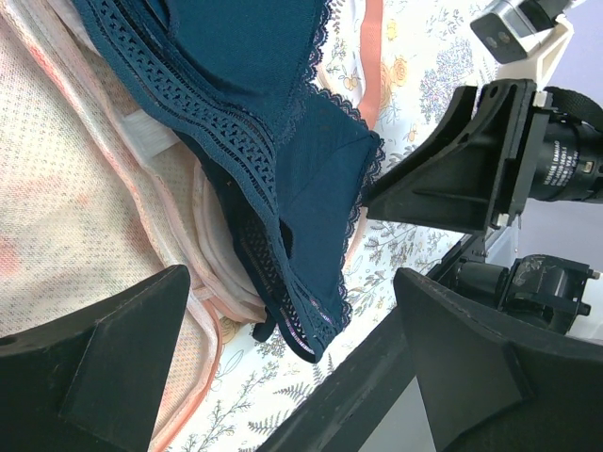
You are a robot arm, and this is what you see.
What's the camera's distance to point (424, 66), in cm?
Approximately 39.4cm

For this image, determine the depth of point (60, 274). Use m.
Approximately 0.178m

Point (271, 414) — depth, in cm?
Approximately 29.6cm

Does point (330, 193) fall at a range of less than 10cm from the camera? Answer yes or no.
No

